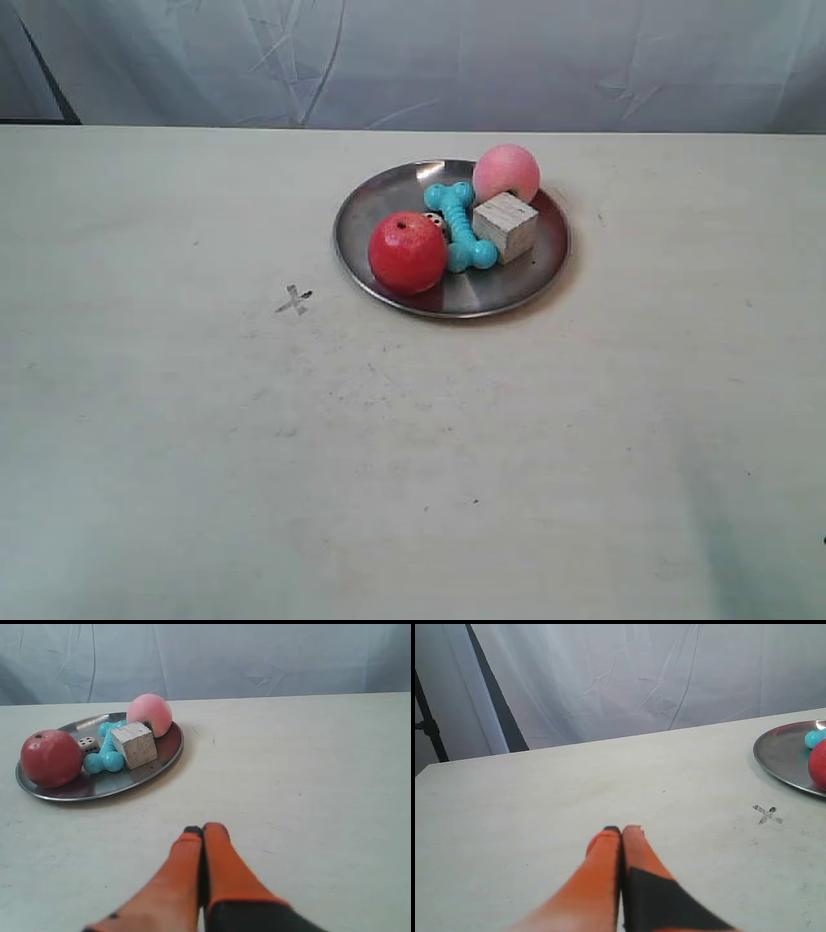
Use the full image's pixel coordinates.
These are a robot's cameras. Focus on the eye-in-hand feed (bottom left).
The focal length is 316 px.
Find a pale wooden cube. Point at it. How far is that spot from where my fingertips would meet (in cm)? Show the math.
Where the fingertips would meet: pixel (203, 848), depth ≈ 12.0 cm
Pale wooden cube: pixel (133, 743), depth ≈ 46.9 cm
Ahead = object depth − fingertip depth = 46.9 − 12.0 = 34.9 cm
Right of the fingertips ≈ -10.4 cm
Down from the fingertips ≈ -6.3 cm
Straight-line distance = √(ahead² + right² + down²) = √(34.9² + (-10.4)² + (-6.3)²) = 37.0 cm
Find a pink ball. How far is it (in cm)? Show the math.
Location: (149, 714)
Edges: (131, 702), (171, 724)
Span in the image = √((171 − 131)² + (724 − 702)²) = 46 px
Physical span ≈ 7.6 cm
Depth = focal length × physical span / span in the image = 316 × 7.6 / 46 = 52.2 cm
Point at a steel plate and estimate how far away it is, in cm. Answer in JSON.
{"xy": [161, 755], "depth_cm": 51.1}
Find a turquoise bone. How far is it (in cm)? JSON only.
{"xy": [104, 760], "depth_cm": 47.7}
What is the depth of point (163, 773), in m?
0.474
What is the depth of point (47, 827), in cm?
39.8
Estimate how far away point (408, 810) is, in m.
0.368
